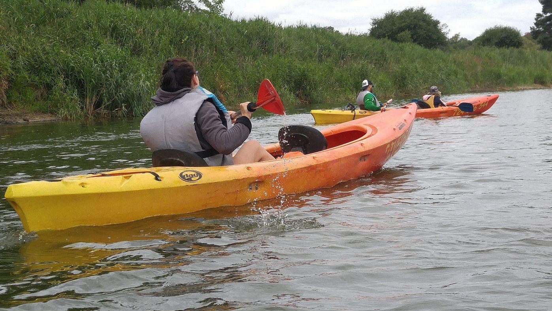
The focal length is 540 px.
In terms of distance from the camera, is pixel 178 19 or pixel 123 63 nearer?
pixel 123 63

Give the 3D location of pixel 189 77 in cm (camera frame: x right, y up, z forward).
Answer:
(-62, 55, 384)

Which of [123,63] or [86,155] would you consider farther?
[123,63]

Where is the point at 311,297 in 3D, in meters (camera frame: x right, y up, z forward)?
(0.16, -0.65, 2.46)

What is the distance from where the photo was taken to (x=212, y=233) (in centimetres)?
353

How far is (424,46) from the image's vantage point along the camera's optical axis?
130 ft

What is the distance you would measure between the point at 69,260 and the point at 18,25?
472 inches

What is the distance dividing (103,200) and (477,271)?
2317 mm

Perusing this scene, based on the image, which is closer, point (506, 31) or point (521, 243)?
point (521, 243)

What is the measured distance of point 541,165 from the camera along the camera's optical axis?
19.0 feet

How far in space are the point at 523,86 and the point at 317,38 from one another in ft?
46.3

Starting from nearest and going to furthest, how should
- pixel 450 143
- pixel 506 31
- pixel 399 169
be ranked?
pixel 399 169, pixel 450 143, pixel 506 31

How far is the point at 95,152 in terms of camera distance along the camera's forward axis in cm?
732

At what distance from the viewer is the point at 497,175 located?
535 cm

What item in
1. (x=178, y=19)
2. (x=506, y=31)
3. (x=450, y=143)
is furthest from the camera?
(x=506, y=31)

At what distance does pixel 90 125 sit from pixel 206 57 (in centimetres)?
616

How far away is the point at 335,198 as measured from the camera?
459 cm

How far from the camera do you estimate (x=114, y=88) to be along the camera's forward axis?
12242 millimetres

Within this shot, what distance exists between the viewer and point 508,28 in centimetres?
4684

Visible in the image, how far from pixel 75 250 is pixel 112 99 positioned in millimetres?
9645

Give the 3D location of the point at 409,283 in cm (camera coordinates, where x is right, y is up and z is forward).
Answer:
(65, -62, 261)

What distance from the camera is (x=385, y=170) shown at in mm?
6043

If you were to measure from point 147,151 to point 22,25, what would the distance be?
311 inches
